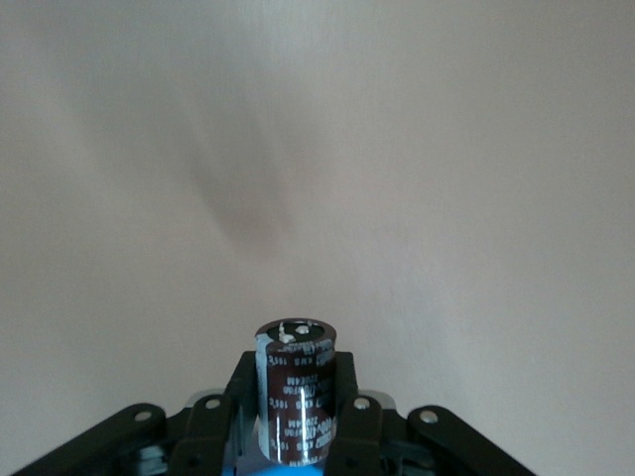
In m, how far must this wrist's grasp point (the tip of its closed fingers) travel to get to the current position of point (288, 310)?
0.101

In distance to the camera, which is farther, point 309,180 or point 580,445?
point 580,445

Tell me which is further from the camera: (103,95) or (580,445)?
(580,445)

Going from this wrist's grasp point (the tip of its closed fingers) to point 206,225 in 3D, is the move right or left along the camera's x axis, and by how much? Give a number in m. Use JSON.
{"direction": "left", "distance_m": 0.063}

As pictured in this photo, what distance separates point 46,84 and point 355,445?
25.7cm

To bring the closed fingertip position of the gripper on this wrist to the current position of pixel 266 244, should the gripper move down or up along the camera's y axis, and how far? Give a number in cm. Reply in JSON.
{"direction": "up", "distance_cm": 6.1}

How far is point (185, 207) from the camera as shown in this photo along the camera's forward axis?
0.800ft

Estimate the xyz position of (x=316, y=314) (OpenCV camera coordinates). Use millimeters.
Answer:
(-3, 50, 264)

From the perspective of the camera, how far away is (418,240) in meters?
0.252

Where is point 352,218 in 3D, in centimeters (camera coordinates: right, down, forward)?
(2.1, -1.5, 24.8)

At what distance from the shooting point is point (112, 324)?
264 mm

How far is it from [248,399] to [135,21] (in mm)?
214

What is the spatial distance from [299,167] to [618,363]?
0.271 meters

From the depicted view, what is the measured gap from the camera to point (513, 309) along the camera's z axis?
0.874 ft

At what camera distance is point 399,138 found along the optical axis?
0.235 m

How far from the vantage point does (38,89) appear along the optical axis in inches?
8.83

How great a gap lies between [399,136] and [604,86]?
12.6 cm

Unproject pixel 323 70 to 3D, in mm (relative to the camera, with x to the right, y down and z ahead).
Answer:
(2, -101, 225)

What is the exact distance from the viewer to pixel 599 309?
0.879 feet

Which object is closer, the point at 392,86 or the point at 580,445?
the point at 392,86

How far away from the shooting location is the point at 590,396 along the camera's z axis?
0.286 m

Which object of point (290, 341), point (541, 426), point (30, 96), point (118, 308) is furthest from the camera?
point (541, 426)

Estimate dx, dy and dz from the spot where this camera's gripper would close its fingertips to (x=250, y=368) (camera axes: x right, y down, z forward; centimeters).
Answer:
(-1.6, -1.4, -1.9)

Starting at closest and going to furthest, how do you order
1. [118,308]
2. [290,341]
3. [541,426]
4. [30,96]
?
[290,341] → [30,96] → [118,308] → [541,426]

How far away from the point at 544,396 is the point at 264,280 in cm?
22.5

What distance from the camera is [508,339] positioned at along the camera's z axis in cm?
27.2
